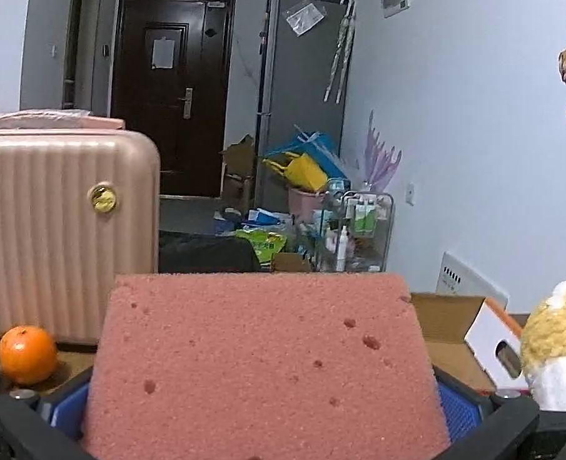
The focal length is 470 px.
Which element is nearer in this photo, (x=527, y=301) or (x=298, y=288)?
(x=298, y=288)

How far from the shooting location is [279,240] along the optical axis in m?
2.731

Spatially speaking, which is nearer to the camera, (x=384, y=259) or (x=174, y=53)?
(x=384, y=259)

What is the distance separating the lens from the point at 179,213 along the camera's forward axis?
13.726 ft

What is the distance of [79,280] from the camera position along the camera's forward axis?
452 millimetres

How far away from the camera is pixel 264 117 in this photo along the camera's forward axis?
2.980 m

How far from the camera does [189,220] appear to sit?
13.131 feet

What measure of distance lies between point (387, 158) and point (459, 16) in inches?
33.80

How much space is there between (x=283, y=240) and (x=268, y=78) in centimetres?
105.0

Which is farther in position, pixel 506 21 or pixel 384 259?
pixel 384 259

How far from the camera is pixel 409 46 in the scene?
1.994m

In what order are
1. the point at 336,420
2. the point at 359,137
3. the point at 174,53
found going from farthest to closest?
the point at 174,53 > the point at 359,137 > the point at 336,420

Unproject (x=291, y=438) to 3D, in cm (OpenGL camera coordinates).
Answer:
(0.2, -5.0, -10.6)

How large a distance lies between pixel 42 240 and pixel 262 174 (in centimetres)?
263.4

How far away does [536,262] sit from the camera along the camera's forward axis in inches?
43.57

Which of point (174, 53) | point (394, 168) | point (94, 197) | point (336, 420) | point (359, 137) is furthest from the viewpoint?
point (174, 53)

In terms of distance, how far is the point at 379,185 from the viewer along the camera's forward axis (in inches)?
91.83

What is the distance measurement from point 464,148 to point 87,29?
3.427 metres

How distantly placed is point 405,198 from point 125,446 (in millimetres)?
2014

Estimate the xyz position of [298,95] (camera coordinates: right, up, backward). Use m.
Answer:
(0.105, 0.876, -2.967)

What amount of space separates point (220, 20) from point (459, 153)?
11.722 ft

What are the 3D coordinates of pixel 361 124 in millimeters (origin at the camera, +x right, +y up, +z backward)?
(459, 616, -2659)

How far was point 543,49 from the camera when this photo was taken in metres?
1.067
